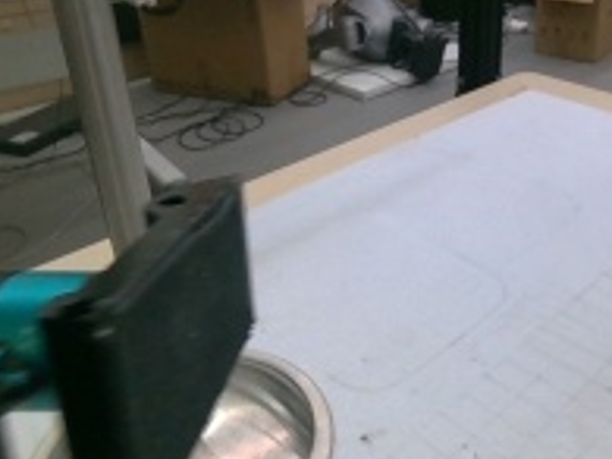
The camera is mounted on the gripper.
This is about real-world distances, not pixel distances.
### Quick check: how far is pixel (x=528, y=165) from pixel (x=130, y=29)?
242.3cm

### Quick check: how far is pixel (x=293, y=413) from pixel (x=318, y=284)?
12.1cm

### Quick check: how far is pixel (x=227, y=108) from pixel (x=371, y=11)?
71.1cm

### What's the camera's distance to pixel (x=227, y=108)?
255.4cm

